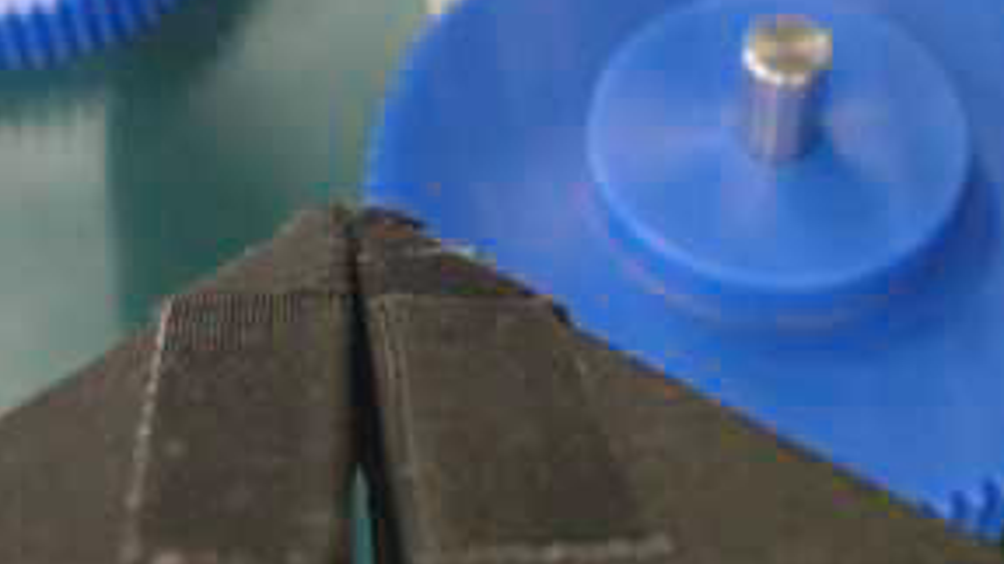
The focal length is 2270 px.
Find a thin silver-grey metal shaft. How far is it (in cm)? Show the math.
Pixel: (785, 50)
Edges: (787, 15), (787, 159)
Span in the image = 159 - 15 = 144 px
Real span ≈ 2.0 cm
Depth = focal length * real span / span in the image = 2270 * 2.0 / 144 = 31.5 cm
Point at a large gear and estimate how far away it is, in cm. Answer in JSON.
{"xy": [946, 303], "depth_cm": 31.1}
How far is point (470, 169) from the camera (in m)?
0.33
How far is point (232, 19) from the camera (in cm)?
41.9
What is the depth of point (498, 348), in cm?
12.5
